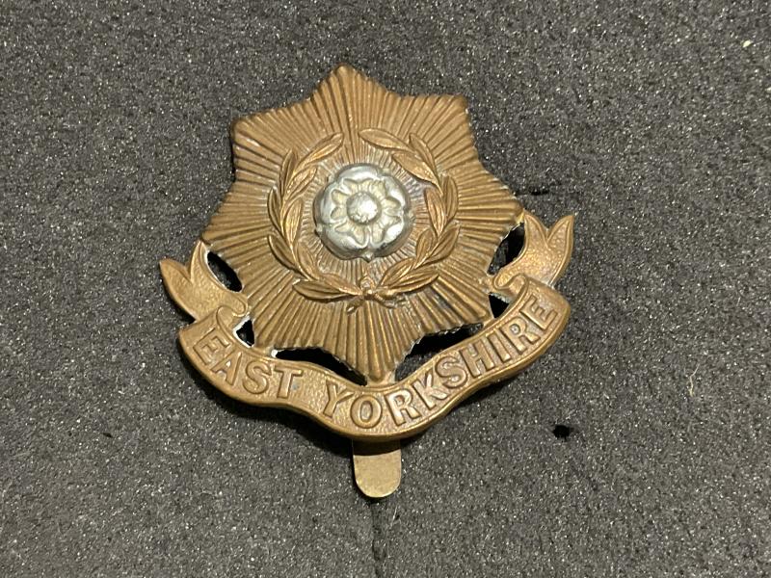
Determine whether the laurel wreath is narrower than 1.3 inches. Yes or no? yes
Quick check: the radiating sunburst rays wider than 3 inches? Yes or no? no
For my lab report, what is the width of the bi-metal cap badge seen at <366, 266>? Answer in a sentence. It measures about 1.5 inches.
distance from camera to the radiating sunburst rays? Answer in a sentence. That's 5.1 inches.
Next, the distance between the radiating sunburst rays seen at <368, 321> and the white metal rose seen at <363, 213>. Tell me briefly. Close to 0.4 inches.
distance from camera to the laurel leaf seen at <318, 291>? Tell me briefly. 5.1 inches, roughly.
